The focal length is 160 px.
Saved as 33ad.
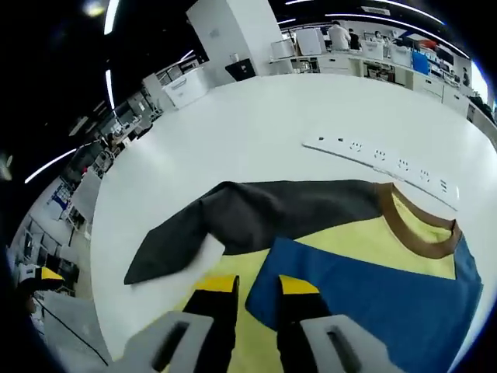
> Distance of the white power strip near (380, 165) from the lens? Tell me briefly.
181 millimetres or so.
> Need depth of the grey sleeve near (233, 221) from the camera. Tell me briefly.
Depth: 187 millimetres.
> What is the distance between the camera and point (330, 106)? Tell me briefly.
Roughly 320 millimetres from the viewpoint.
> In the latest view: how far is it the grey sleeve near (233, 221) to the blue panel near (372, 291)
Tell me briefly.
Approximately 167 millimetres.
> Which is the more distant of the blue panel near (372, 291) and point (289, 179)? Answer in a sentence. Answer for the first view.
That's point (289, 179).
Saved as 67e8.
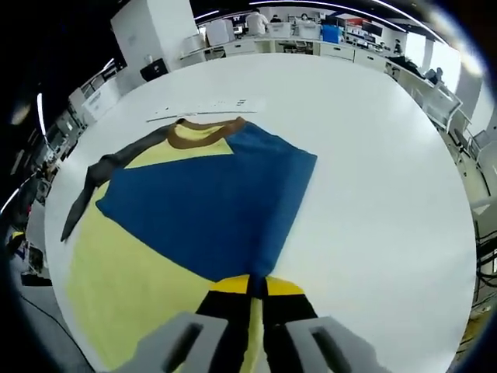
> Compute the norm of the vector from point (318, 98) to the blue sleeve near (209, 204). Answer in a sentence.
It comes to 268 millimetres.
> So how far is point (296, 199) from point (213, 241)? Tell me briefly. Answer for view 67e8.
80 millimetres
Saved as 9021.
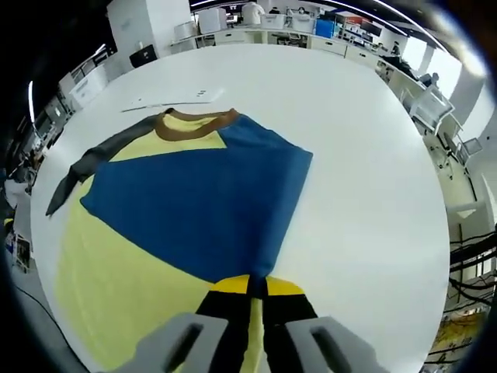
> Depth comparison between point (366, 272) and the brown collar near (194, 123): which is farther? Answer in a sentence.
The brown collar near (194, 123) is further.
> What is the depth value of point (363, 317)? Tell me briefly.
Roughly 94 millimetres.
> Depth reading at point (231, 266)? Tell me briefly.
Maybe 118 millimetres.
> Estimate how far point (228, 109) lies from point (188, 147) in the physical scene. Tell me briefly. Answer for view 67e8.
~108 millimetres
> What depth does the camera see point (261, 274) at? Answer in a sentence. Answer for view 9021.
It's about 112 millimetres away.
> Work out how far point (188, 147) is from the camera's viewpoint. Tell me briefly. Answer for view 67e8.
207 millimetres, roughly.
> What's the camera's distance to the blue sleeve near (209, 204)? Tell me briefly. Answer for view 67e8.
148 millimetres, roughly.
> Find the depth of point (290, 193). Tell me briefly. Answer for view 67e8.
142 millimetres from the camera.
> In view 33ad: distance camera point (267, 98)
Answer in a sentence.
Point (267, 98) sits about 468 millimetres away.
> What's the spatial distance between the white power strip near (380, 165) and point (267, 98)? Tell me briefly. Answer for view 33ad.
Approximately 429 millimetres.
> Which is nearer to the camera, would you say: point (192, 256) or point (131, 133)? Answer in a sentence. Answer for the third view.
It looks like point (192, 256) is nearer.
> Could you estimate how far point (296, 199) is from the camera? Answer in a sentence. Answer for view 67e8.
I'd say 142 millimetres.
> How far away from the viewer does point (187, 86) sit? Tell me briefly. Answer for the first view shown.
About 831 millimetres.
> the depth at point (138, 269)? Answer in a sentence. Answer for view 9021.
It's about 119 millimetres away.
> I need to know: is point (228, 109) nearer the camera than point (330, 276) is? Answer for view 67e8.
No.
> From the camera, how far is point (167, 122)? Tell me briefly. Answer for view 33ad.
828 millimetres.
